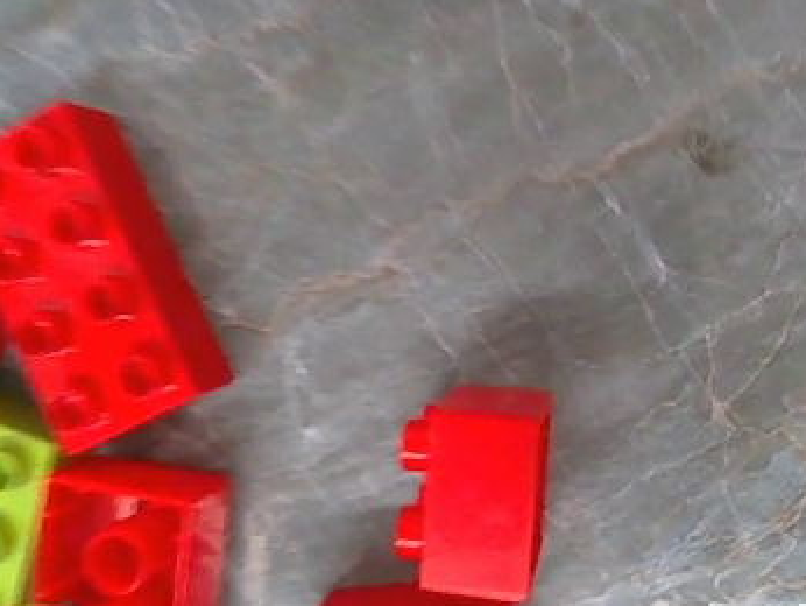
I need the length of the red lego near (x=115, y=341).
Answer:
Around 62 mm
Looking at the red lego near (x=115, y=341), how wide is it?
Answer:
Around 35 mm
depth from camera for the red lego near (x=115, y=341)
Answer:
Around 178 mm
